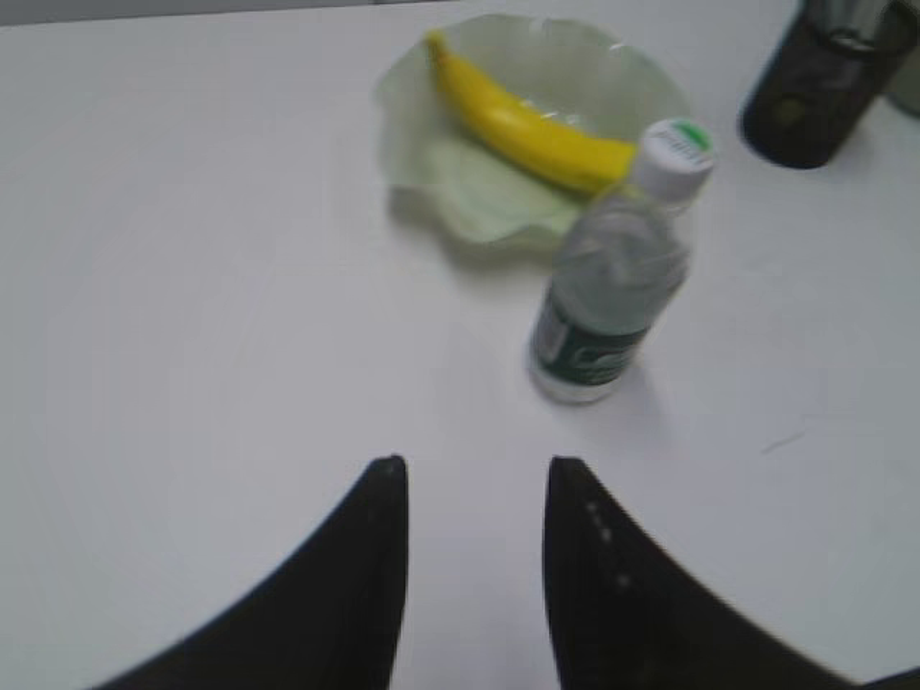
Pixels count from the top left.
Input: Could you tell me whether the bottle at (621, 262) would fit into a gap 93 millimeters wide? (yes/no)
Output: Yes.
